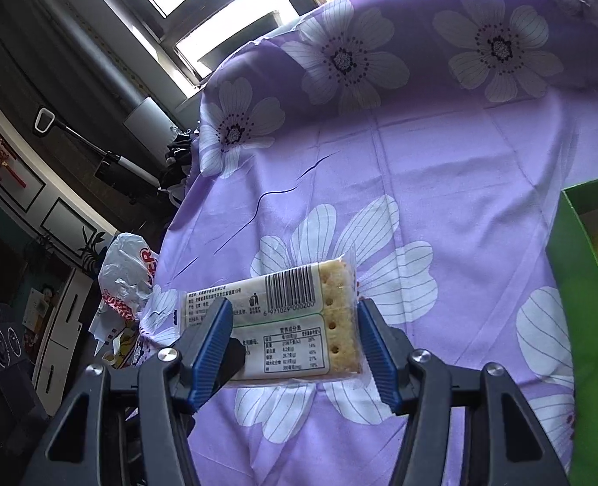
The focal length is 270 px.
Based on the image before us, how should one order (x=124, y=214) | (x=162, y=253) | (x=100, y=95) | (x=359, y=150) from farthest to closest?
(x=124, y=214)
(x=100, y=95)
(x=162, y=253)
(x=359, y=150)

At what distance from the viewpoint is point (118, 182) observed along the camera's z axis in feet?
3.417

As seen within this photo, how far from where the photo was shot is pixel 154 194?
120.4 centimetres

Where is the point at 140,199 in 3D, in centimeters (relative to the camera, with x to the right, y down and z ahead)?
(-81.3, -22.1, 117.9)

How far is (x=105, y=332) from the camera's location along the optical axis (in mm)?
678

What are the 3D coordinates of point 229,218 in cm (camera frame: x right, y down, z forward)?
(-10.9, -3.8, 40.7)

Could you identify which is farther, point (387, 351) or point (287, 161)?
point (287, 161)

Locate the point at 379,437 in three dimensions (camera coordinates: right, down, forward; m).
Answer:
(0.059, 0.143, 0.150)

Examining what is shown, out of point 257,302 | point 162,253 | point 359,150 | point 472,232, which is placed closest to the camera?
point 257,302

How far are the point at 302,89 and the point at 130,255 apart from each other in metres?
0.634

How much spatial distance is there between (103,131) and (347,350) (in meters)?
1.519

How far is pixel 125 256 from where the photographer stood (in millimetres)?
648

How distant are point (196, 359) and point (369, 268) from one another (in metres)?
0.196

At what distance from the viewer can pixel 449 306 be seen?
182 mm

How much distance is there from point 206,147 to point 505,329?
0.569 meters

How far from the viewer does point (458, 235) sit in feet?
0.688

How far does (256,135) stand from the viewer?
53.7 centimetres

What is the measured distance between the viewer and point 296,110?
49.3 cm

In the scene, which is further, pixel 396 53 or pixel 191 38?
pixel 191 38

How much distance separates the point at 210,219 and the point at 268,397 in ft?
1.017

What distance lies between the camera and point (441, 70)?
33.2cm

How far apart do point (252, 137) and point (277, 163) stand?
15.4 centimetres
